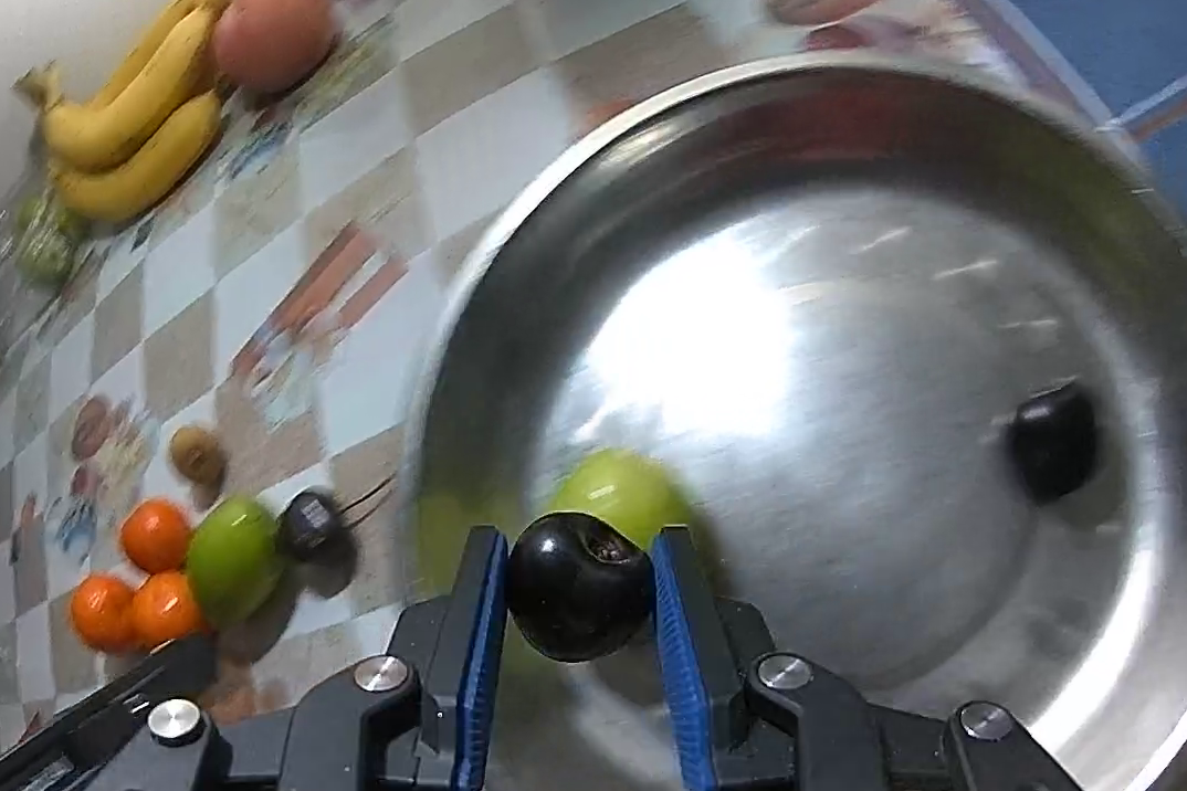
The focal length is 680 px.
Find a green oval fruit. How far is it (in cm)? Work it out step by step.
Position in the image: (616, 485)
Endpoints: (570, 471), (692, 522)
Span in the image = √((692 - 570)² + (522 - 471)²) = 132 px
True span ≈ 3.3 cm
Depth = focal length × true span / span in the image = 680 × 3.3 / 132 = 17.0 cm
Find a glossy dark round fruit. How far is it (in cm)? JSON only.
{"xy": [577, 599], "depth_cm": 11.1}
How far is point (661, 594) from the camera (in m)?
0.110
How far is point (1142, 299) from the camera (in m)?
0.132
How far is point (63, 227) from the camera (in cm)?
41.1
